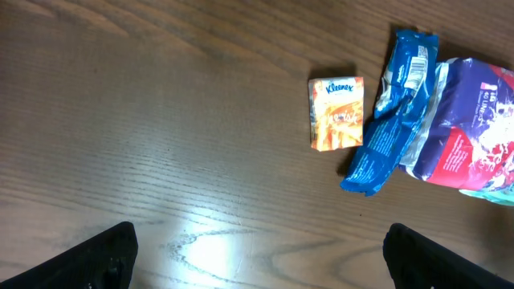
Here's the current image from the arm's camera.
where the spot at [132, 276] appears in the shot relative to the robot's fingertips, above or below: below
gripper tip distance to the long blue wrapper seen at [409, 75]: 25.7 cm
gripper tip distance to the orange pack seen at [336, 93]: 20.0 cm
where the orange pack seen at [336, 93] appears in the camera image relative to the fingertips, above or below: above
